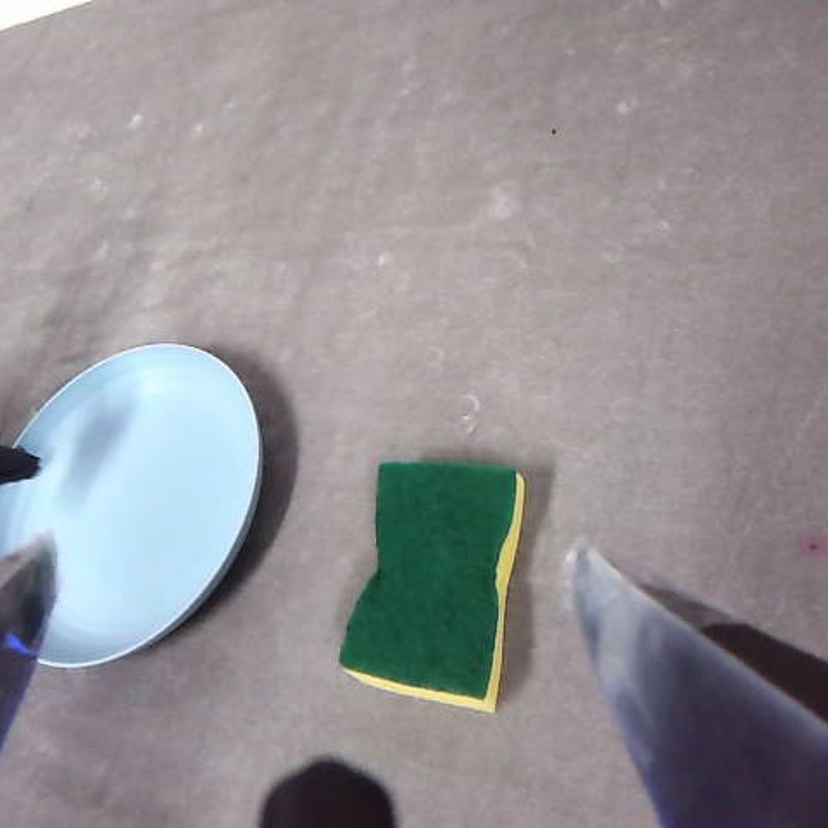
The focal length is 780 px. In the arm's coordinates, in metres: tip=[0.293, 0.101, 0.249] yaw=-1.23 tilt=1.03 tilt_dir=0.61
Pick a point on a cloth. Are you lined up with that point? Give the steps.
Cloth: pixel (439, 578)
Where the gripper would land if it went straight down: (550, 785)
Error right in the image: about -0.029 m
Error up in the image: about 0.078 m
Image right, in the arm's axes = (cos(yaw), sin(yaw)) = (cos(-1.23), sin(-1.23)) = (0.334, -0.942)
Image up, in the arm's axes = (-sin(yaw), cos(yaw)) = (0.942, 0.334)
Move = error right * image right + error up * image up = -0.029 * (0.334, -0.942) + 0.078 * (0.942, 0.334) = (0.064, 0.053) m
Target = tip + move = (0.293, 0.101) + (0.064, 0.053) = (0.357, 0.154) m
Distance to move = sqrt(0.064^2 + 0.053^2) = 0.083 m
Lined up (within 0.02 m)? 0.083 >= 0.02, so no
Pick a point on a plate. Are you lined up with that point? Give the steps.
Plate: pixel (138, 492)
Where the gripper would land if it went straight down: (550, 785)
Error right in the image: about -0.217 m
Error up in the image: about 0.174 m
Image right, in the arm's axes = (cos(yaw), sin(yaw)) = (cos(-1.23), sin(-1.23)) = (0.334, -0.942)
Image up, in the arm's axes = (-sin(yaw), cos(yaw)) = (0.942, 0.334)
Move = error right * image right + error up * image up = -0.217 * (0.334, -0.942) + 0.174 * (0.942, 0.334) = (0.091, 0.263) m
Target = tip + move = (0.293, 0.101) + (0.091, 0.263) = (0.384, 0.364) m
Distance to move = sqrt(0.091^2 + 0.263^2) = 0.278 m
Lined up (within 0.02 m)? 0.278 >= 0.02, so no
